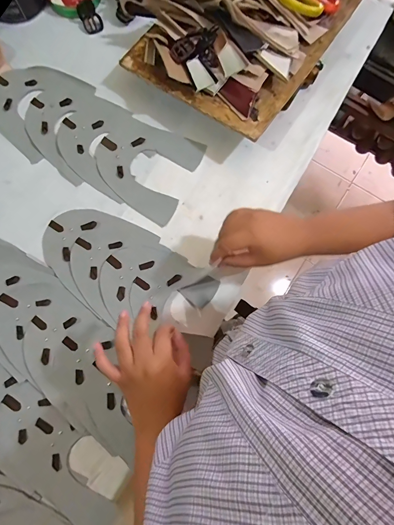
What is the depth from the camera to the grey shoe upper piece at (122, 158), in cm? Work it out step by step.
Edge pixels: (95, 157), (178, 201)
Real span parallel to the image plane: about 15.5 cm
Apparent span = sqrt((178 - 95)^2 + (201 - 157)^2) = 94 px
Focal length: about 300 px
Depth = focal length * real span / apparent span = 300 * 15.5 / 94 = 49.5 cm
